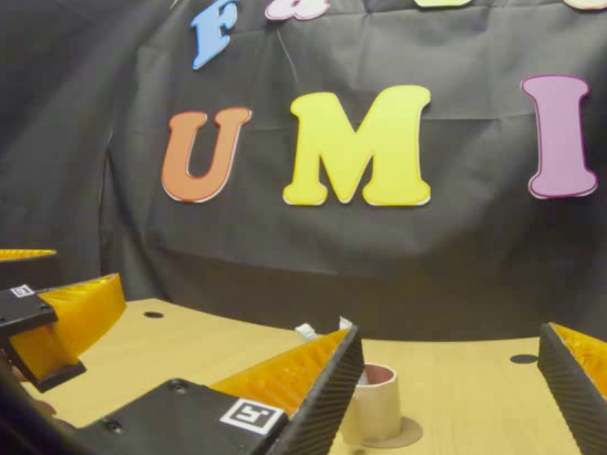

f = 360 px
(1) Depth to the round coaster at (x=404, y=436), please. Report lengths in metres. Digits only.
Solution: 0.358
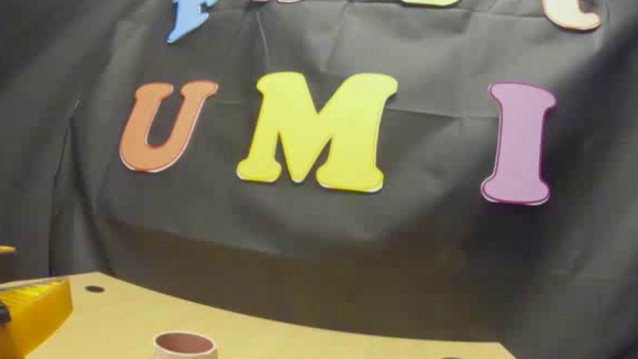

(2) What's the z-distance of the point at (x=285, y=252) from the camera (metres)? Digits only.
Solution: 0.772
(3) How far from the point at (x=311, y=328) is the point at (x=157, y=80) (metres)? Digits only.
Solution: 0.962
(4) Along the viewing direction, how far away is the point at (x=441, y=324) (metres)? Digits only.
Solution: 0.667
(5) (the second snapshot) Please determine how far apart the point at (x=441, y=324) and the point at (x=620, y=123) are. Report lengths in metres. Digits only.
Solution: 0.690
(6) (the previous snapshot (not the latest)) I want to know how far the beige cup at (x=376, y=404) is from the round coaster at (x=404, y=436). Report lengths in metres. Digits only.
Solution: 0.074
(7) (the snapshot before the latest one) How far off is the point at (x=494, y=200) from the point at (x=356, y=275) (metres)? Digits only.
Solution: 0.350
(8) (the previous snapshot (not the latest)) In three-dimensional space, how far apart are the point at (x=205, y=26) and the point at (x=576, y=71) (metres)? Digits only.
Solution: 1.345
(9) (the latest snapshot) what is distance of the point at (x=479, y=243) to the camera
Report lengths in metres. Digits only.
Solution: 0.666
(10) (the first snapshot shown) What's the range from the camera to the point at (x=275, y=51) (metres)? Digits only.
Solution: 0.969
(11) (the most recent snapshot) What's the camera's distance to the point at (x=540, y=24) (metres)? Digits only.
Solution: 0.753
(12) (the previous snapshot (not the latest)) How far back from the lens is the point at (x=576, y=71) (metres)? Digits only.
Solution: 0.542
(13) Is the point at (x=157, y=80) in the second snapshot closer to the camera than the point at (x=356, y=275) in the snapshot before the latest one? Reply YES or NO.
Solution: NO
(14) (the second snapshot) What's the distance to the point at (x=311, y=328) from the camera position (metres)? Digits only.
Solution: 0.720
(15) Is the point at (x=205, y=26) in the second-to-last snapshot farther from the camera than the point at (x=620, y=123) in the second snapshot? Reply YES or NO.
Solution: YES
